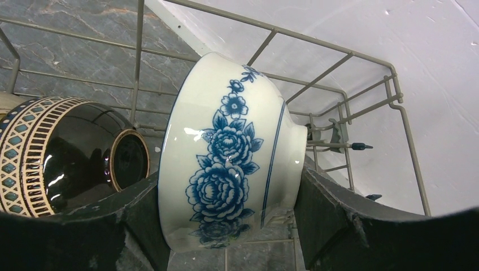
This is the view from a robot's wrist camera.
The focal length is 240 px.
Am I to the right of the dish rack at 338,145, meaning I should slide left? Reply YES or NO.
NO
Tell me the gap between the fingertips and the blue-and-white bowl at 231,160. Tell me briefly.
The separation between the fingertips and the blue-and-white bowl at 231,160 measures 2.0 inches.
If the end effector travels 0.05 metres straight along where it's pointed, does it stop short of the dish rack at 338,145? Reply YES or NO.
YES
